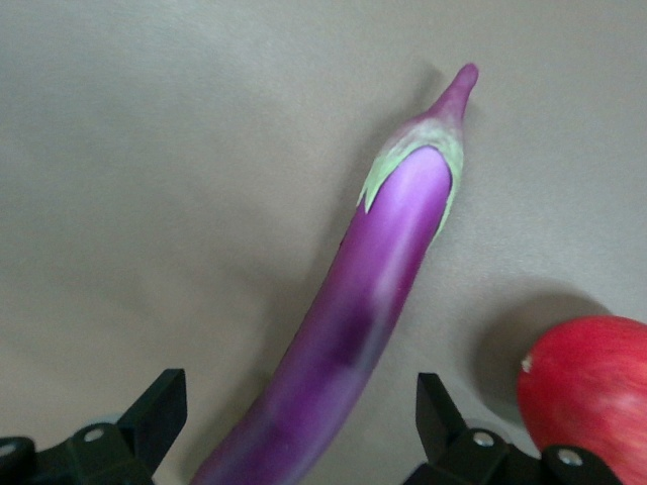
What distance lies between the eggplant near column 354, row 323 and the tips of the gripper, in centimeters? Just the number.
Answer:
3.9
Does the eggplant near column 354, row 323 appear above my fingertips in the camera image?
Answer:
yes
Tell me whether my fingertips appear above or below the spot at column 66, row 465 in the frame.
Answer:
above
